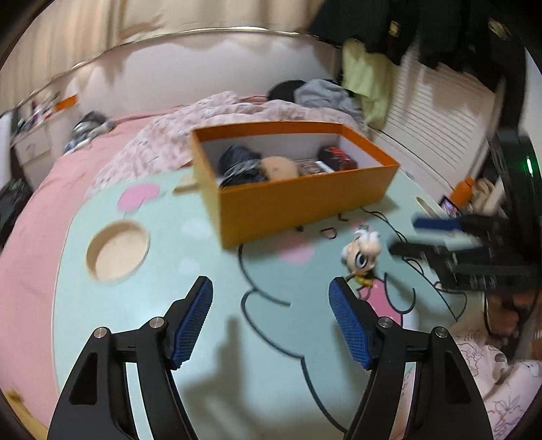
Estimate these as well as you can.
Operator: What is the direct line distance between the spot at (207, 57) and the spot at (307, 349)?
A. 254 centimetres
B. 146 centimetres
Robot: B
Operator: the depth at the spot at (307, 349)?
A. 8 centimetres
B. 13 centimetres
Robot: B
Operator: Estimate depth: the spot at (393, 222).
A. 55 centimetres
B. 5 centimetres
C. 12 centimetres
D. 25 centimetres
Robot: D
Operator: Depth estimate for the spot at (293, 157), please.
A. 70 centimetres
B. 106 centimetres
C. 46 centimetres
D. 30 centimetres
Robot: D
